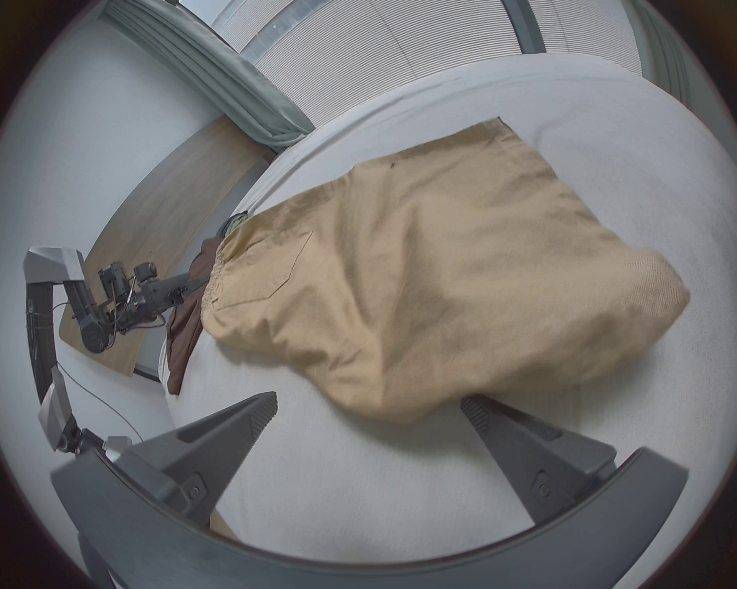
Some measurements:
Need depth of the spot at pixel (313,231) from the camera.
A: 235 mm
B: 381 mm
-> A
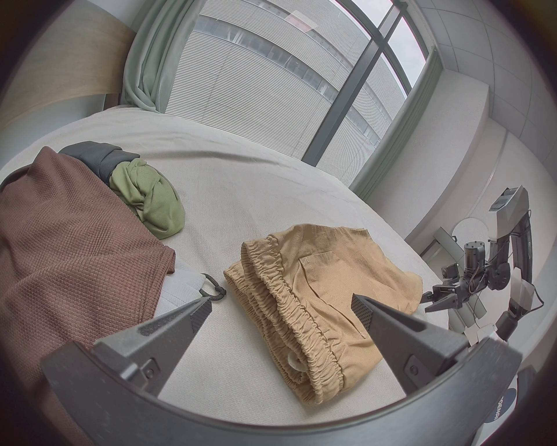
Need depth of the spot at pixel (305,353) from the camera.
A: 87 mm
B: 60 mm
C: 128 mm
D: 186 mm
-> A
